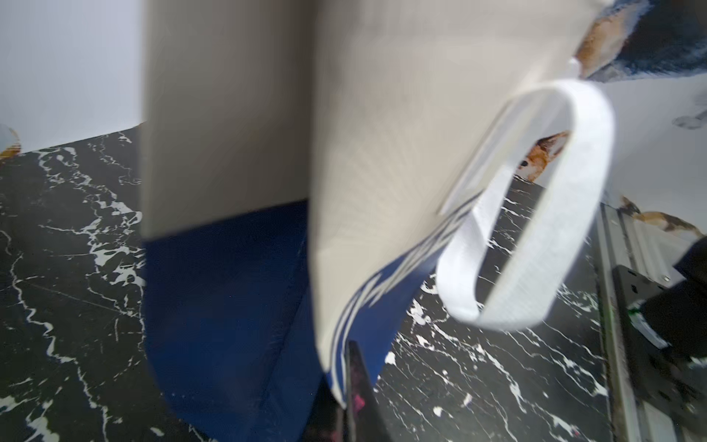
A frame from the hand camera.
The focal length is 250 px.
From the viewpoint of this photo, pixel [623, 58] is 41.7 cm away.
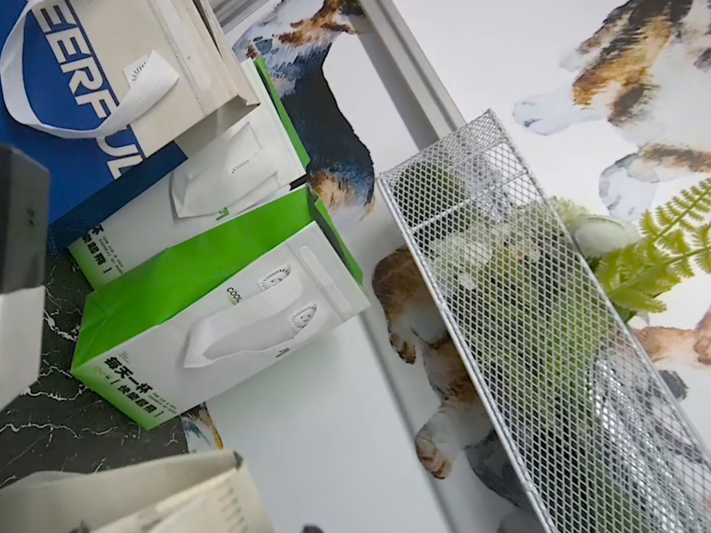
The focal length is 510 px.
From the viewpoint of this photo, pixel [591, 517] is 42.0 cm away.
